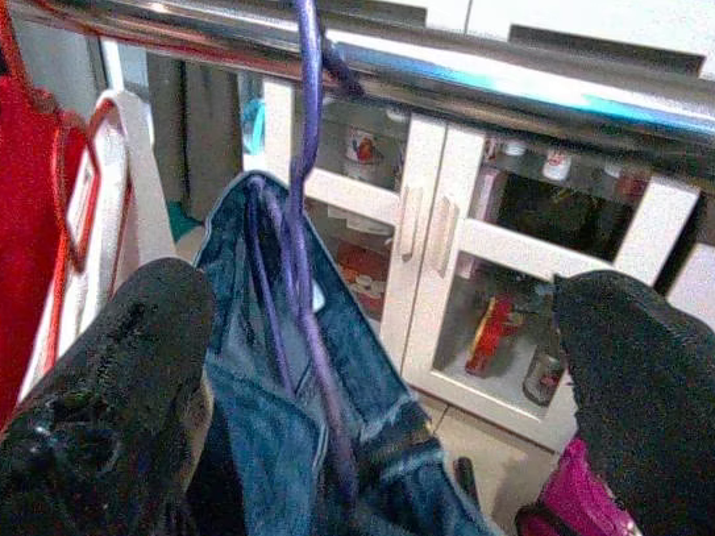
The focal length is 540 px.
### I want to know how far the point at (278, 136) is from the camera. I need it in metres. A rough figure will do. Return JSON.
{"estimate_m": 0.98}

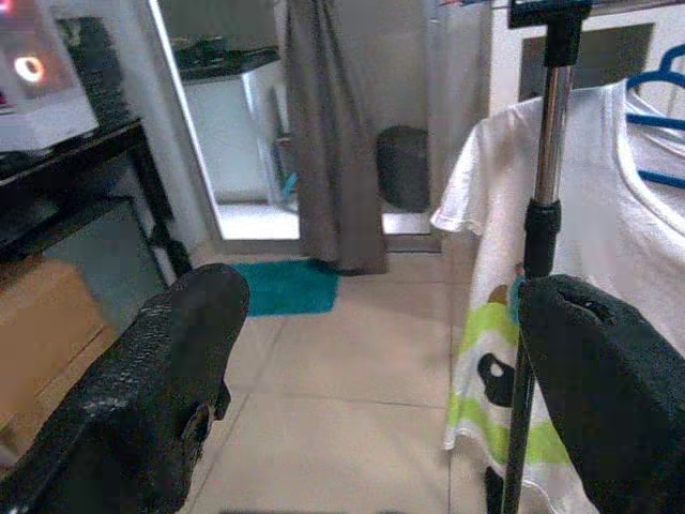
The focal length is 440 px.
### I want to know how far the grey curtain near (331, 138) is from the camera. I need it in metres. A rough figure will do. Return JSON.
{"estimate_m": 1.34}

